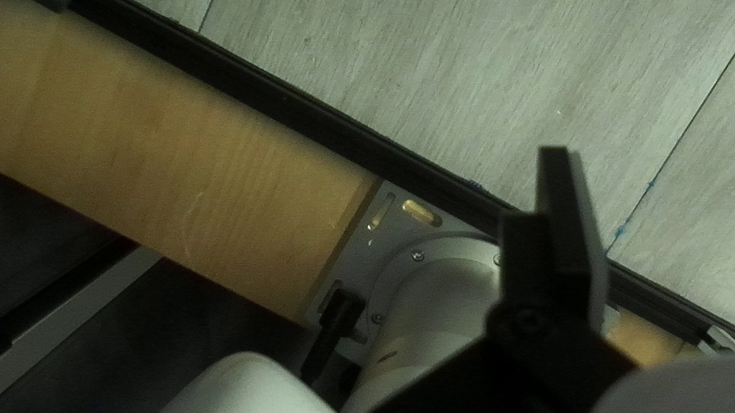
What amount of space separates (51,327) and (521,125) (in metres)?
0.484

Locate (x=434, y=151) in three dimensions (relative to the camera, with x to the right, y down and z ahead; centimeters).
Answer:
(4.5, -3.7, 51.5)

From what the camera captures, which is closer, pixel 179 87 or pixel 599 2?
pixel 599 2

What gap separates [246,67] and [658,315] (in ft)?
1.052

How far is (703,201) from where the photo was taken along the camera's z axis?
19.08 inches

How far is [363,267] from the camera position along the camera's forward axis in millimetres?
548

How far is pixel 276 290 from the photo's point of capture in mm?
573

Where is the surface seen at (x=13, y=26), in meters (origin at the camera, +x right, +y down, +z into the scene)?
(-0.231, -0.120, 0.549)

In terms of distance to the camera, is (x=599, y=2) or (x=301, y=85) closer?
(x=599, y=2)

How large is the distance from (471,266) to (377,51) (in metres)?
0.152

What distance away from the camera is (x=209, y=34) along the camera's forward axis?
523 millimetres

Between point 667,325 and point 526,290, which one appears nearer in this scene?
point 526,290

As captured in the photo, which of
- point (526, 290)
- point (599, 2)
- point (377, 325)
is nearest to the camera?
point (526, 290)

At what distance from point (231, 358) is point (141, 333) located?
0.559m

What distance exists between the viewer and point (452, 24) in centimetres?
48.7

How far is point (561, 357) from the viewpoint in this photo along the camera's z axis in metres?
0.098

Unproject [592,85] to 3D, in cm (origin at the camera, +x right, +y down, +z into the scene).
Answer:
(14.4, -7.8, 47.9)

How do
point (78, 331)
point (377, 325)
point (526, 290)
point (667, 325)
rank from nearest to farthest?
1. point (526, 290)
2. point (667, 325)
3. point (377, 325)
4. point (78, 331)

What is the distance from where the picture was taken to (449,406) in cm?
10.0

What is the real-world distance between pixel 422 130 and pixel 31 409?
407 mm

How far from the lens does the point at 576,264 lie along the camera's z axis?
109 mm

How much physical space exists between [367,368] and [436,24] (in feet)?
0.725

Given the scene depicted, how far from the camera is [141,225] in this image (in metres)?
0.582
